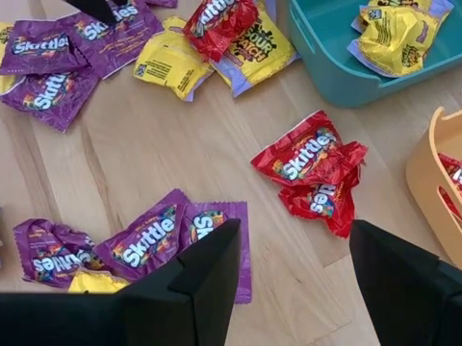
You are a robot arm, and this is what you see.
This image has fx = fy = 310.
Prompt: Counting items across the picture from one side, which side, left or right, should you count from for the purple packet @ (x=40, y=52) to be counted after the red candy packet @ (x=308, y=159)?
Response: Right

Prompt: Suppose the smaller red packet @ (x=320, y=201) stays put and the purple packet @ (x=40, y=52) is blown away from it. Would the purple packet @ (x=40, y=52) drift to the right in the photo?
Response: No

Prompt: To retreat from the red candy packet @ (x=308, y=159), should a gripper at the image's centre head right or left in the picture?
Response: Left

